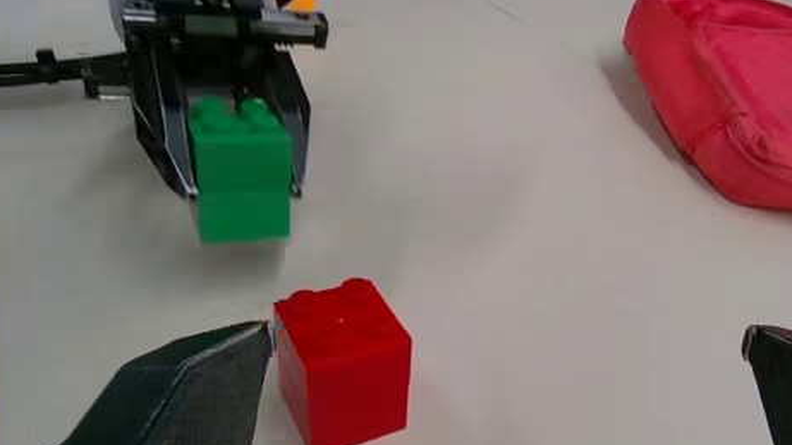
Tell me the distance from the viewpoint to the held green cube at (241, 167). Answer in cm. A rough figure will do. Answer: 22 centimeters
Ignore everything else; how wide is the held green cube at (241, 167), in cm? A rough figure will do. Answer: 3 centimeters
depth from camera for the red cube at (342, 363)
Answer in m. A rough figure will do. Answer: 0.19 meters
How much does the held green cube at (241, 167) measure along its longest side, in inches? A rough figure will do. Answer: 2 inches
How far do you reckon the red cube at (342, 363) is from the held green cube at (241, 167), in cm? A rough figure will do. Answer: 8 centimeters
